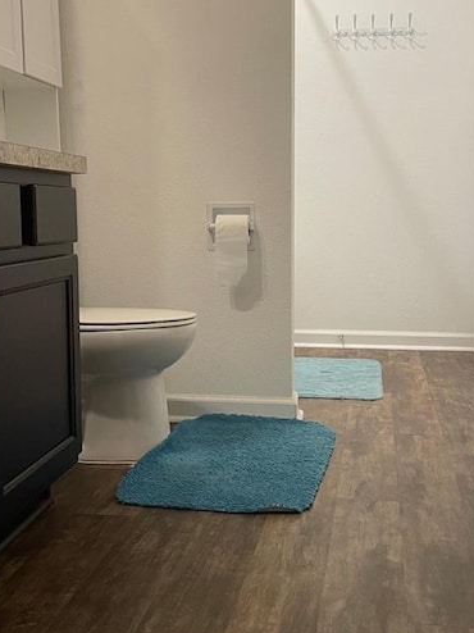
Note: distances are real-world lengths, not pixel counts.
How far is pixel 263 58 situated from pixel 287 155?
326mm

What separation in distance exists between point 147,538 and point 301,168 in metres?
2.88

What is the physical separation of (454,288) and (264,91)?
6.47 feet

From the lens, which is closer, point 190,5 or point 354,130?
point 190,5

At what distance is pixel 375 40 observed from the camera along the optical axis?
423 centimetres

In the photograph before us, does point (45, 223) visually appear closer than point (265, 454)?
Yes

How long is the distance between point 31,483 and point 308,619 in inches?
25.0

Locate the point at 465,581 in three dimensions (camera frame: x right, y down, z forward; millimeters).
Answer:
(437, 504, 1643)

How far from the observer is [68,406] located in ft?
6.50

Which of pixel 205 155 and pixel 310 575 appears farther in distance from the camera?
pixel 205 155

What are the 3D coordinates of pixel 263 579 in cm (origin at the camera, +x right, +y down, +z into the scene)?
(5, 51, 166)

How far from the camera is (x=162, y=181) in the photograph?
110 inches

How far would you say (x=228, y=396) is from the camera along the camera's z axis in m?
2.85

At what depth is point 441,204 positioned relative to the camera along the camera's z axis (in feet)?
14.0

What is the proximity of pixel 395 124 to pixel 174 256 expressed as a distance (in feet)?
6.32

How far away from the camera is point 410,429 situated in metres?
2.78

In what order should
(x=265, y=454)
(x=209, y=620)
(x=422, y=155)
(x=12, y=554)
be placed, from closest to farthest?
(x=209, y=620) → (x=12, y=554) → (x=265, y=454) → (x=422, y=155)

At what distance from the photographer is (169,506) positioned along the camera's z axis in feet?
6.76

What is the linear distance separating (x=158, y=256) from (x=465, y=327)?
81.3 inches

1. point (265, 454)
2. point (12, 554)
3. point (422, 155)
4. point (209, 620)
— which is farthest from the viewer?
point (422, 155)

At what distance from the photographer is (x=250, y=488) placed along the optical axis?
7.05 feet

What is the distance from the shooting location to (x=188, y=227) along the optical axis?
281 centimetres

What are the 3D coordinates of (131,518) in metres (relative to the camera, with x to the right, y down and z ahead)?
(-0.25, 0.47, 1.99)
